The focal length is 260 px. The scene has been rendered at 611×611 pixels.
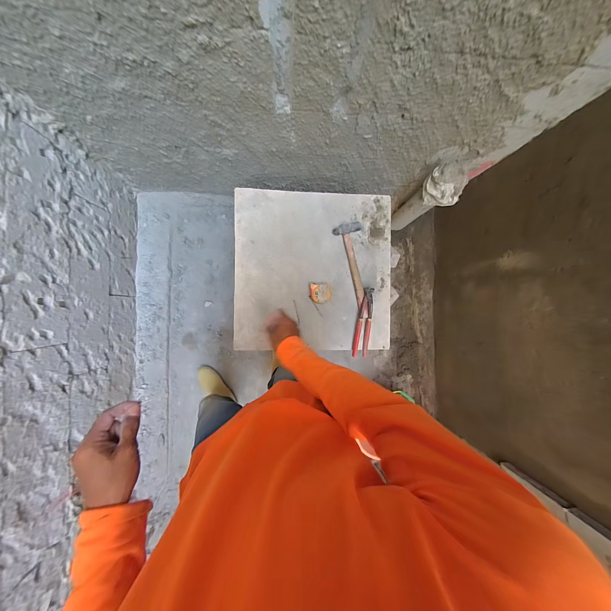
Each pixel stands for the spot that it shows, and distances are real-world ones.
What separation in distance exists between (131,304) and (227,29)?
1.063 meters

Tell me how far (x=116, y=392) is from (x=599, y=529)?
1579 mm

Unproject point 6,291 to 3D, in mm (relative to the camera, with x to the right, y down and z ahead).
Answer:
(-728, -35, 639)

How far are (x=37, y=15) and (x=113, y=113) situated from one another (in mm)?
254

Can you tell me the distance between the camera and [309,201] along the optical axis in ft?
2.671

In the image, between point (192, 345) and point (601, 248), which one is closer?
point (601, 248)

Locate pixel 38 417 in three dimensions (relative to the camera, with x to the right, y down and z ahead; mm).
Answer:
(-738, 310, 725)

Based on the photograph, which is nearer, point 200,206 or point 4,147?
point 4,147

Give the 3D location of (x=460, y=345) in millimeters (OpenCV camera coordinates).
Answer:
(707, 182, 1196)

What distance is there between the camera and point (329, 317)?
830mm

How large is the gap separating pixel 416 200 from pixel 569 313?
0.668m

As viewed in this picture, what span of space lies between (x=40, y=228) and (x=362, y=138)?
0.970 metres

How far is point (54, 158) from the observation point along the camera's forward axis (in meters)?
0.777

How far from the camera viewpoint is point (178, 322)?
128.3 cm

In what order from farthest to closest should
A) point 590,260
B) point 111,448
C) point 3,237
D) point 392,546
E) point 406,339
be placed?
point 406,339 > point 590,260 > point 3,237 > point 111,448 > point 392,546

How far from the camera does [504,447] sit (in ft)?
3.174

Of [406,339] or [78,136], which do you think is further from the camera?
[406,339]

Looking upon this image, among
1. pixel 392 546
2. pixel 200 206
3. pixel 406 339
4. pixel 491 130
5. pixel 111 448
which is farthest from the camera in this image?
pixel 406 339

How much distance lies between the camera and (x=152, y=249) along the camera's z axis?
4.110 feet

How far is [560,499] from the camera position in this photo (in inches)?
29.75

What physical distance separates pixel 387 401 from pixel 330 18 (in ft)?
2.254

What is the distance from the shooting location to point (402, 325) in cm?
144.5

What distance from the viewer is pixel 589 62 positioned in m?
0.568
